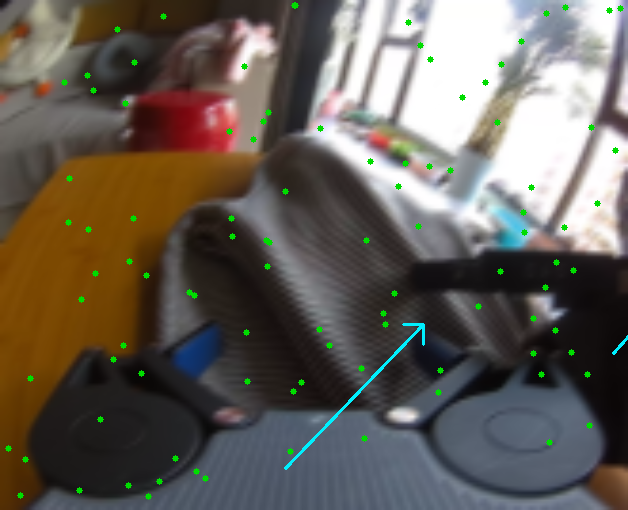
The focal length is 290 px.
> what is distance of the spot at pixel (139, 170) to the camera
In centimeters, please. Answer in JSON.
{"answer_cm": 28.3}
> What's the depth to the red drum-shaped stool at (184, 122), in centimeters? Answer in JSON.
{"answer_cm": 47.7}
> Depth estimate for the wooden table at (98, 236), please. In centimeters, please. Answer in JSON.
{"answer_cm": 19.0}
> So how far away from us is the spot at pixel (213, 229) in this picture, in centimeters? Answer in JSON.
{"answer_cm": 17.3}
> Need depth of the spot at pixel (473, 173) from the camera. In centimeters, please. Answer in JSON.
{"answer_cm": 163.9}
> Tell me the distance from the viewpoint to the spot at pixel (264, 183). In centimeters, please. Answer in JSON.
{"answer_cm": 22.7}
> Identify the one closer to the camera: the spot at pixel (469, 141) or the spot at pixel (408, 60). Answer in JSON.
{"answer": "spot at pixel (469, 141)"}
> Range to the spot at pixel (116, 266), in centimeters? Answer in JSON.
{"answer_cm": 17.3}
